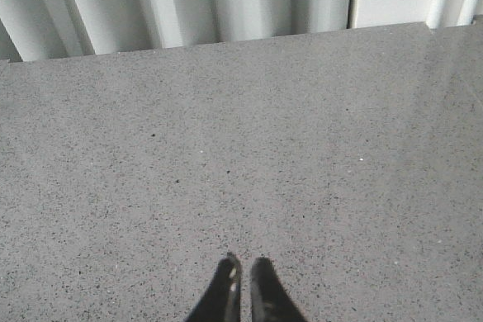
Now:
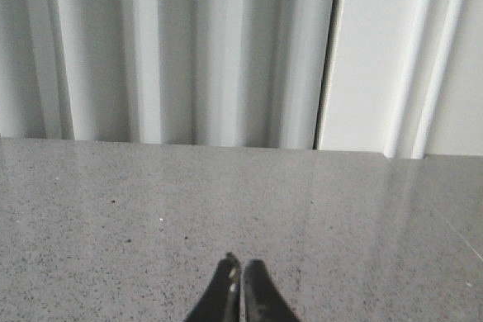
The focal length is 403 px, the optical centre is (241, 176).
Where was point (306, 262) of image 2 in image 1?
[343, 187]
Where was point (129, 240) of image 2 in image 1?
[177, 181]
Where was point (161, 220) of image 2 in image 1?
[201, 152]
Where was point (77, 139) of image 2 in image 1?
[98, 52]
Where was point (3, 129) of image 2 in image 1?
[23, 51]
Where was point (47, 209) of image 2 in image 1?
[96, 152]
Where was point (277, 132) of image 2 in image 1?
[306, 14]
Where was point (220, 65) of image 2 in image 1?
out of view
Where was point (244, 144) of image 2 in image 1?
[272, 34]
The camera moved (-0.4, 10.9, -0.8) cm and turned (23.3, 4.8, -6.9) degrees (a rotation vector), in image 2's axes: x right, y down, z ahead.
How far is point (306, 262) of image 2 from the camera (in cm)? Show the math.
Same point in image 1: (343, 187)
Lens distortion: small
With the camera's turn undone = (343, 187) rotated by (-23.3, -4.8, 6.9) degrees = (303, 372)
Shift in y = 372 - 262 = 110 px
Pixels from centre = 372 - 176 = 196 px
Depth = (focal length * move down - pixels from centre * move ahead) / shift = (403 * 10.9 - 196 * (-0.8)) / 110 = (4392.7 - (-156.8)) / 110 = 4549.5 / 110 = 41.4 cm
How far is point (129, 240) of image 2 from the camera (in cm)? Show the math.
Same point in image 1: (177, 181)
Lens distortion: small
With the camera's turn undone = (177, 181) rotated by (-23.3, -4.8, 6.9) degrees = (123, 346)
Shift in y = 346 - 240 = 106 px
Pixels from centre = 346 - 176 = 170 px
Depth = (focal length * move down - pixels from centre * move ahead) / shift = (403 * 10.9 - 170 * (-0.8)) / 106 = (4392.7 - (-136)) / 106 = 4528.7 / 106 = 42.7 cm
